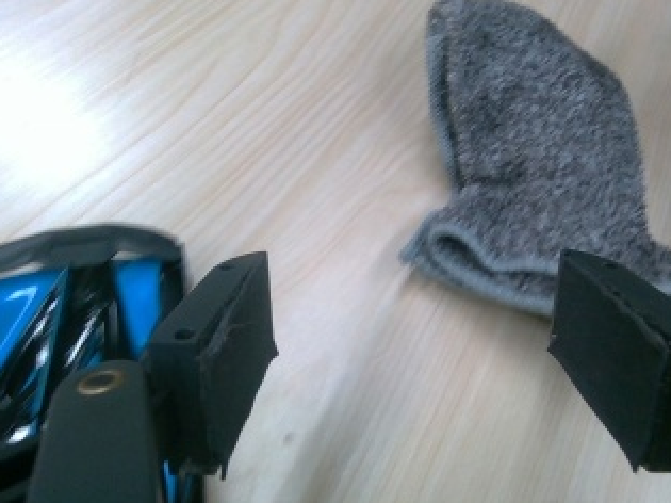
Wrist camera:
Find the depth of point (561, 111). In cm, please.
17.9 centimeters
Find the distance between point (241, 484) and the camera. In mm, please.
144 millimeters
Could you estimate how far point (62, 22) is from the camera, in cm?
27.3 centimeters
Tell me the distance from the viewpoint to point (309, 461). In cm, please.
14.7 centimeters
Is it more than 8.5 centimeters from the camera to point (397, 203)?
yes
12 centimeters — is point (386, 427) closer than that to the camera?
no
